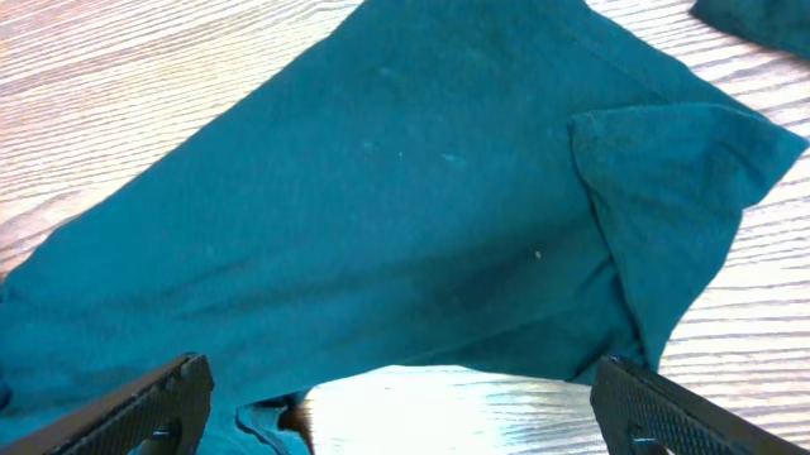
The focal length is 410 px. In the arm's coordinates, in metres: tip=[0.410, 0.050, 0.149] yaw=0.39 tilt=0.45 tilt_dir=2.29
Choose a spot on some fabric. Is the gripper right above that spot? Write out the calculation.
Fabric: pixel (460, 201)
Where the gripper would land: (442, 281)
Gap right in the picture ~ 0.010 m
Gap up in the picture ~ 0.049 m
Picture right, in the arm's axes = (cos(yaw), sin(yaw)) = (cos(0.39), sin(0.39)) = (0.925, 0.380)
Picture up, in the arm's axes = (-sin(yaw), cos(yaw)) = (-0.380, 0.925)
Move = gap right * picture right + gap up * picture up = 0.010 * (0.925, 0.380) + 0.049 * (-0.380, 0.925) = (-0.009, 0.049) m
Goal = tip + move = (0.410, 0.050) + (-0.009, 0.049) = (0.401, 0.099) m
Length of the move = sqrt((-0.009)**2 + 0.049**2) = 0.050 m
Lined up (within 0.02 m)? 0.050 >= 0.02, so no
